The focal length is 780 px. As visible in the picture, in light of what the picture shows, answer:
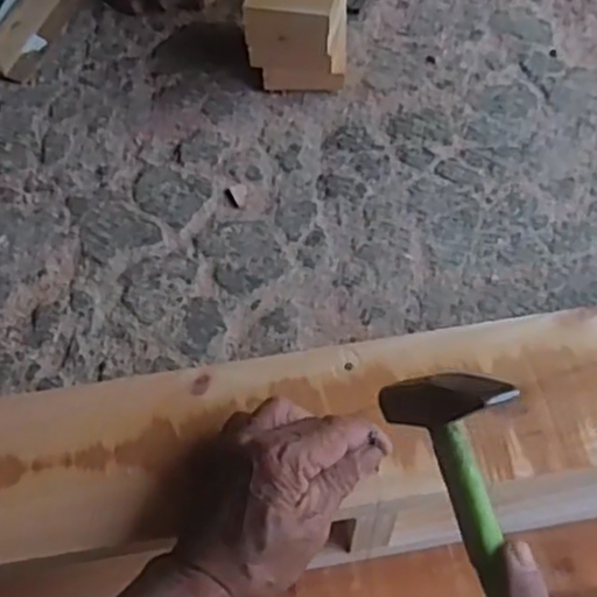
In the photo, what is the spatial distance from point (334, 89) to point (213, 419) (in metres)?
0.550

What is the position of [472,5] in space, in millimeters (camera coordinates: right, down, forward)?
(222, -375, 1031)

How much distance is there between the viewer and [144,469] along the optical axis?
484 mm

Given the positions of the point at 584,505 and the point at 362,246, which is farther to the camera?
the point at 362,246

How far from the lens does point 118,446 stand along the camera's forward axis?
49.4 cm

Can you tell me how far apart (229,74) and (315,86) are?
11.3cm

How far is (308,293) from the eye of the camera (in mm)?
804

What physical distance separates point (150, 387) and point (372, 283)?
1.134ft

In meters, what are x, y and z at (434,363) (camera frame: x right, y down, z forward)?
(0.090, 0.044, 0.521)

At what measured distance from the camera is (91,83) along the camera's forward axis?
38.14 inches

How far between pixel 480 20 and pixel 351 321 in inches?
18.67

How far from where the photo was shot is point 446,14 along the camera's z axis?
102.2 cm

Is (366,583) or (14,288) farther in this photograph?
(14,288)

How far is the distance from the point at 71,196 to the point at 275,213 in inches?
9.22

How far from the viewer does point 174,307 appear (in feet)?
2.606

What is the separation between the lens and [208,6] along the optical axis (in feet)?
3.386

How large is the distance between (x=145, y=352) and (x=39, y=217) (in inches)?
8.68

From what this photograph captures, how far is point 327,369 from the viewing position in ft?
1.715

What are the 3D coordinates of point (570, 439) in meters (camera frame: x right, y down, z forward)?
(0.170, 0.089, 0.491)

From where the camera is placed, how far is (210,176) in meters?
0.886
